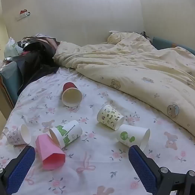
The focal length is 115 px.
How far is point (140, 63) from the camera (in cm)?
62.1
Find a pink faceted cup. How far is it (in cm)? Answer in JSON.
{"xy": [49, 154], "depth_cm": 25.4}
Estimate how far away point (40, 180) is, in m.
0.254
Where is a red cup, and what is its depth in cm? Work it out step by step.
Position in the image: (71, 95)
Edges: (62, 93), (82, 96)
Span in the image = √((82 − 62)² + (96 − 93)²) = 20 px
Physical span ≈ 8.4 cm
Distance = focal length × physical span ÷ span in the image = 115 × 8.4 ÷ 20 = 48.3 cm
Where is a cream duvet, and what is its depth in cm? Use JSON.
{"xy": [160, 79], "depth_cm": 41.6}
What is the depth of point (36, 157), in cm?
31.0
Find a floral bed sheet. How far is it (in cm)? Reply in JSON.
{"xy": [86, 185], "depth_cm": 23.7}
